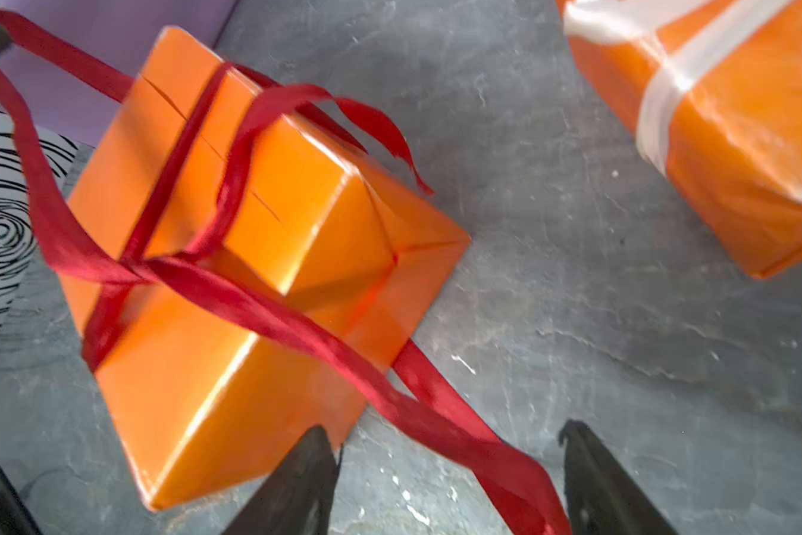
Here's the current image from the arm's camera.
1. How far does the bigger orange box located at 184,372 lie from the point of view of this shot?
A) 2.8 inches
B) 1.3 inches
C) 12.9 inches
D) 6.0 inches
D)
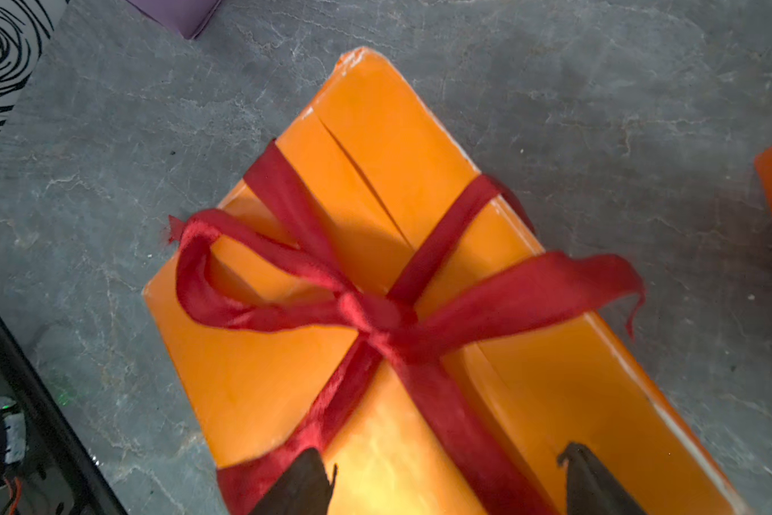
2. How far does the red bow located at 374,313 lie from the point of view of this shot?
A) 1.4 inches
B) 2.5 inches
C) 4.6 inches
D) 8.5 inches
C)
